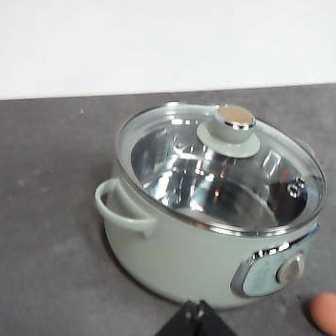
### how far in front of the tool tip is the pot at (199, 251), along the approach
26.4 cm

